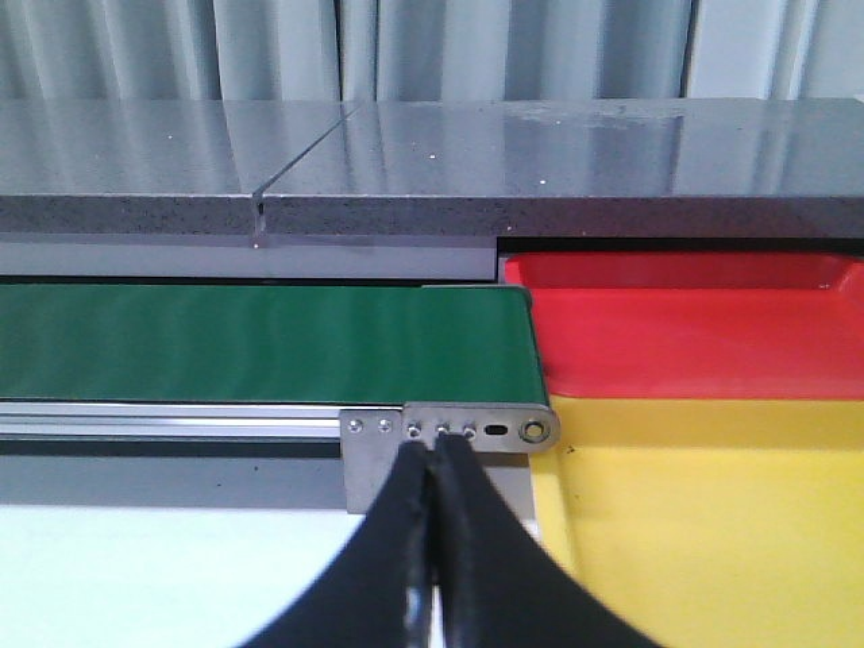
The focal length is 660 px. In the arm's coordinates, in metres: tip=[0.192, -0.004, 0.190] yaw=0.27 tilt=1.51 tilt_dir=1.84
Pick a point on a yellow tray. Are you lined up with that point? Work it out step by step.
Yellow tray: at (706, 516)
Going straight down, the gripper lands: below the picture
Offset right in the picture ≈ 0.134 m
Offset up in the picture ≈ 0.190 m
Picture right, in the arm's axes = (cos(yaw), sin(yaw)) = (cos(0.27), sin(0.27)) = (0.964, 0.267)
Picture up, in the arm's axes = (-sin(yaw), cos(yaw)) = (-0.267, 0.964)
Move = offset right * picture right + offset up * picture up = 0.134 * (0.964, 0.267) + 0.190 * (-0.267, 0.964) = (0.078, 0.219) m
Goal = tip + move = (0.192, -0.004) + (0.078, 0.219) = (0.270, 0.215) m
Length of the move = sqrt(0.078^2 + 0.219^2) = 0.232 m
Lined up (within 0.02 m)? 0.232 >= 0.02, so no
